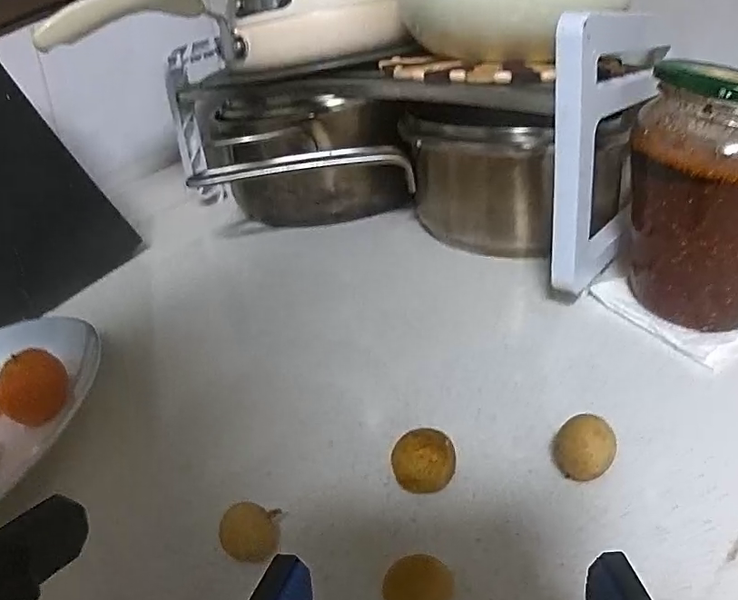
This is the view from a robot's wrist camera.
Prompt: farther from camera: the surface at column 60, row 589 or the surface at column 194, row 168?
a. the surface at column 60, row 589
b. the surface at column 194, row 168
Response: b.

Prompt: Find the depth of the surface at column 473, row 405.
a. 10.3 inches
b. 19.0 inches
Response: a.

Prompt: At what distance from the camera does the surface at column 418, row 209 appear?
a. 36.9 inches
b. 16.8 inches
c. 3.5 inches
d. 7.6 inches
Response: b.

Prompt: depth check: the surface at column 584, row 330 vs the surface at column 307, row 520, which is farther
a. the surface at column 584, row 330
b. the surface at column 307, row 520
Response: a.

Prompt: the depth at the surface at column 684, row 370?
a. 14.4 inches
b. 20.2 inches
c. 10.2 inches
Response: c.

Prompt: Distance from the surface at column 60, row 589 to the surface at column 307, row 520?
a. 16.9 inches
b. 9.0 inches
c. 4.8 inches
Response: c.

